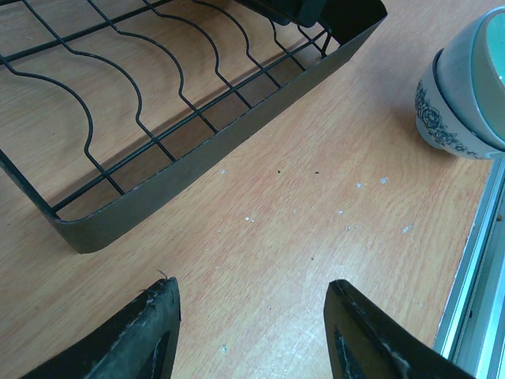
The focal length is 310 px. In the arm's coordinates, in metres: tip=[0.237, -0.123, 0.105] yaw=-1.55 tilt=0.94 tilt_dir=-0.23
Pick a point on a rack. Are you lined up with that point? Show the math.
Rack: at (158, 118)
Going straight down, the gripper lands at: (196, 313)
Error right in the image ≈ -0.040 m
Error up in the image ≈ 0.128 m
Image right, in the arm's axes = (cos(yaw), sin(yaw)) = (cos(-1.55), sin(-1.55)) = (0.021, -1.000)
Image up, in the arm's axes = (-sin(yaw), cos(yaw)) = (1.000, 0.021)
Move = error right * image right + error up * image up = -0.040 * (0.021, -1.000) + 0.128 * (1.000, 0.021) = (0.127, 0.043) m
Goal = tip + move = (0.237, -0.123) + (0.127, 0.043) = (0.364, -0.080) m
Distance to move = sqrt(0.127^2 + 0.043^2) = 0.134 m
Lined up (within 0.02 m)? 0.134 >= 0.02, so no
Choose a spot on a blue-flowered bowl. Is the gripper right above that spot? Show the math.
Blue-flowered bowl: at (438, 118)
Going straight down, the gripper lands at: (196, 313)
Error right in the image ≈ 0.188 m
Error up in the image ≈ 0.161 m
Image right, in the arm's axes = (cos(yaw), sin(yaw)) = (cos(-1.55), sin(-1.55)) = (0.021, -1.000)
Image up, in the arm's axes = (-sin(yaw), cos(yaw)) = (1.000, 0.021)
Move = error right * image right + error up * image up = 0.188 * (0.021, -1.000) + 0.161 * (1.000, 0.021) = (0.165, -0.185) m
Goal = tip + move = (0.237, -0.123) + (0.165, -0.185) = (0.402, -0.308) m
Distance to move = sqrt(0.165^2 + (-0.185)^2) = 0.248 m
Lined up (within 0.02 m)? 0.248 >= 0.02, so no
